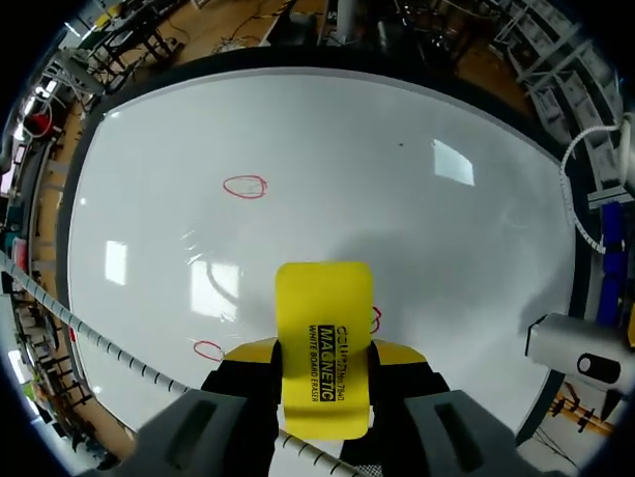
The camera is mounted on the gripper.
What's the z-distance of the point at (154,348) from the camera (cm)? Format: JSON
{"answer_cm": 17.6}

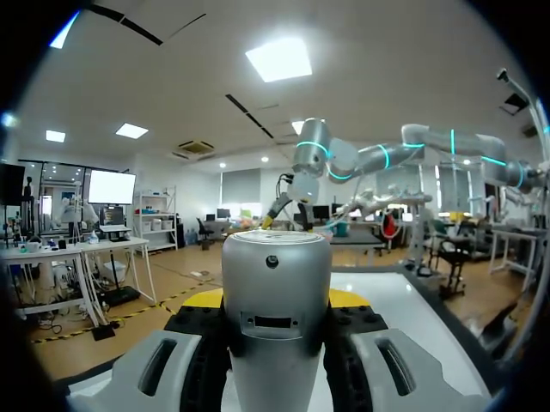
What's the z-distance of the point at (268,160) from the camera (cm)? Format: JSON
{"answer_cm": 500.3}

